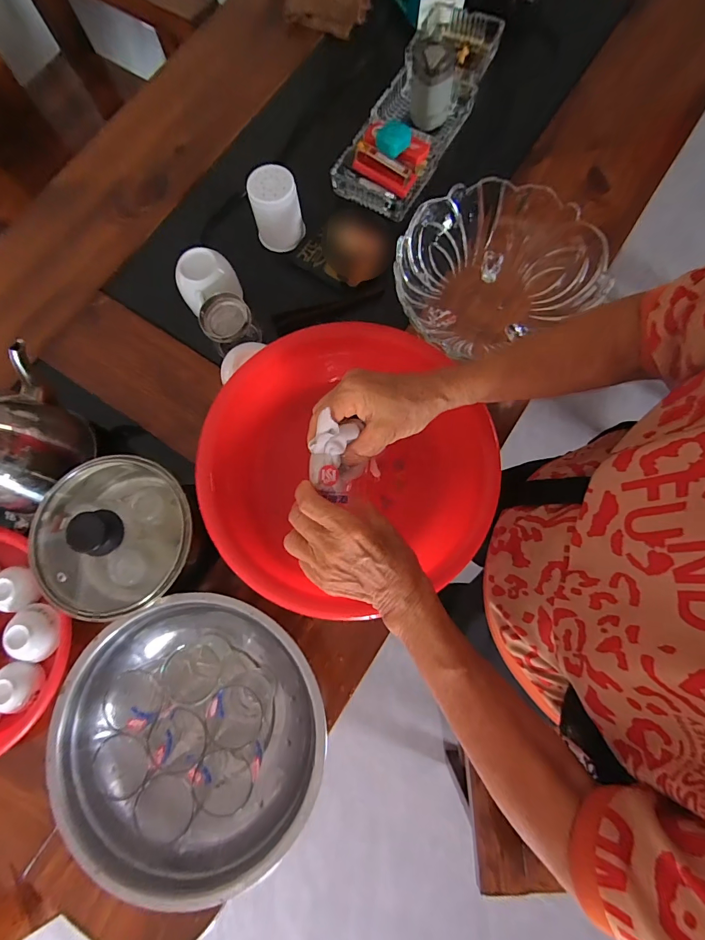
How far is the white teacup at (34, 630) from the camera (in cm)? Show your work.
Edges: (34, 603), (34, 663)
Physical size: about 6.7 cm
Size in the image = 663 - 603 = 60 px
Focal length: about 400 px
Depth = focal length * physical size / size in the image = 400 * 6.7 / 60 = 44.7 cm
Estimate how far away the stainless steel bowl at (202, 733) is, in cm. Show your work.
Edges: (184, 594), (184, 913)
Physical size: about 32.5 cm
Size in the image = 913 - 594 = 319 px
Depth = focal length * physical size / size in the image = 400 * 32.5 / 319 = 40.8 cm
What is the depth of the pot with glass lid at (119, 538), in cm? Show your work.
Edges: (109, 456), (109, 622)
Physical size: about 17.9 cm
Size in the image = 622 - 456 = 166 px
Depth = focal length * physical size / size in the image = 400 * 17.9 / 166 = 43.1 cm
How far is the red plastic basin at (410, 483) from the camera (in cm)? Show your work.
Edges: (195, 466), (502, 468)
Physical size: about 34.7 cm
Size in the image = sqrt((502 - 195)^2 + (468 - 466)^2) = 307 px
Depth = focal length * physical size / size in the image = 400 * 34.7 / 307 = 45.2 cm
